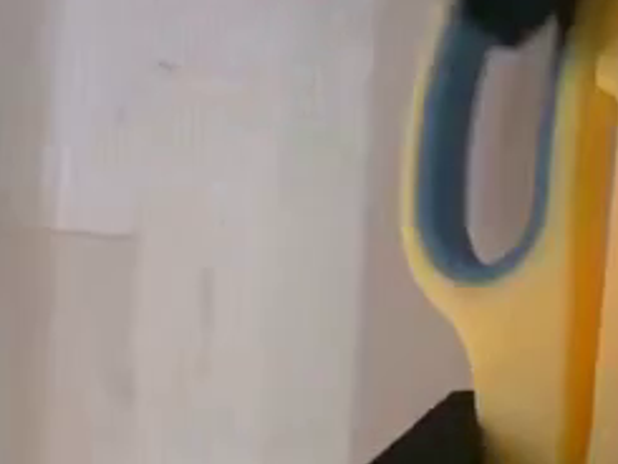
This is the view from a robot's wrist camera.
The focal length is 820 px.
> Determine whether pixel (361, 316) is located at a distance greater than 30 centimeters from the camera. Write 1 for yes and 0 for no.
0
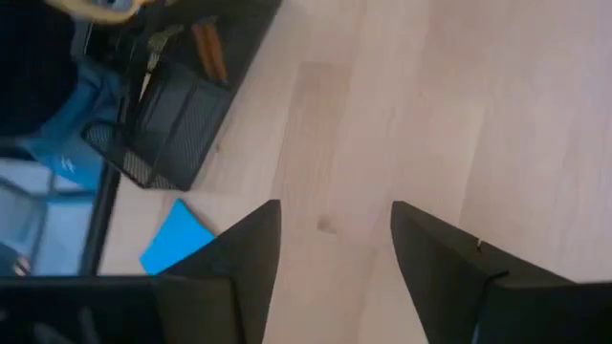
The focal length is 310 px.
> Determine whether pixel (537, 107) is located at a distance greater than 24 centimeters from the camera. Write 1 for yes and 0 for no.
0
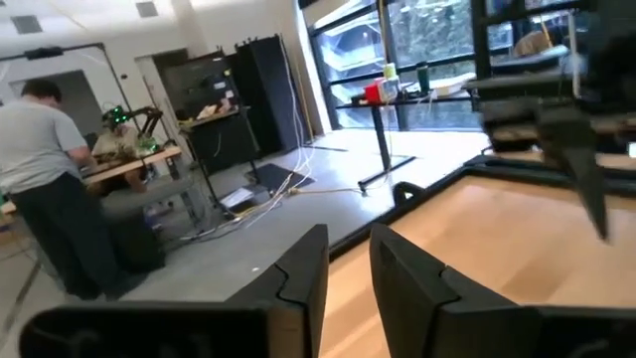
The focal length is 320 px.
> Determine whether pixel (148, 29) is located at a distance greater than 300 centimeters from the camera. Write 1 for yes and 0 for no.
1
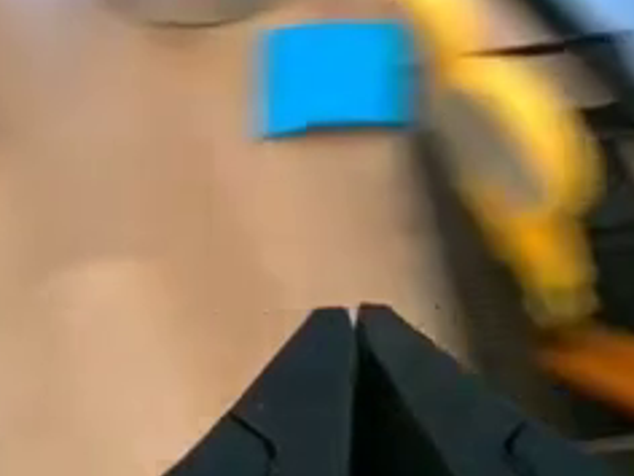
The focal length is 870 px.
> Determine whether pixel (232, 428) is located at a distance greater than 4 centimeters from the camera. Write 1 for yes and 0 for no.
1
